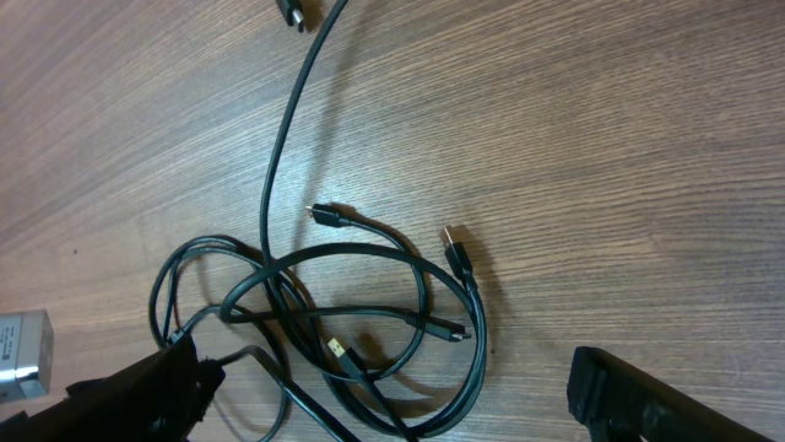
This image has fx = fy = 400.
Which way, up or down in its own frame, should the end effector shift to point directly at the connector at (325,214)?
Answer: Down.
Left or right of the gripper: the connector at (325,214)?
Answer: left
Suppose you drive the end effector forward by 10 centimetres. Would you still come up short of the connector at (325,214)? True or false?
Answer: True.
